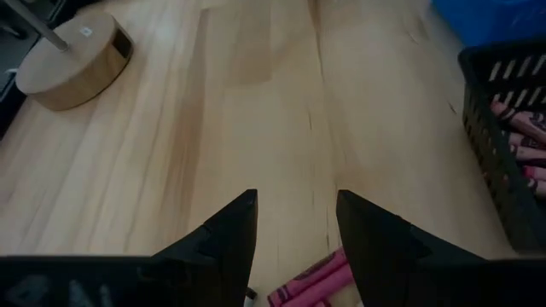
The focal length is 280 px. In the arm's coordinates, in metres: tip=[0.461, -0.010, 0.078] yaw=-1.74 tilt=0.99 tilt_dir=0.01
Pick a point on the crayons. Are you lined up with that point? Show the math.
Crayons: at (311, 277)
Where the gripper would land if lowered vertically: (325, 255)
Gap right in the picture ~ -0.009 m
Gap up in the picture ~ -0.013 m
Picture right, in the arm's axes = (cos(yaw), sin(yaw)) = (cos(-1.74), sin(-1.74)) = (-0.168, -0.986)
Picture up, in the arm's axes = (-sin(yaw), cos(yaw)) = (0.986, -0.168)
Move = gap right * picture right + gap up * picture up = -0.009 * (-0.168, -0.986) + (-0.013) * (0.986, -0.168) = (-0.011, 0.011) m
Target = tip + move = (0.461, -0.010) + (-0.011, 0.011) = (0.450, 0.001) m
Length of the move = sqrt((-0.011)**2 + 0.011**2) = 0.016 m
Lined up (within 0.02 m)? 0.016 < 0.02, so yes
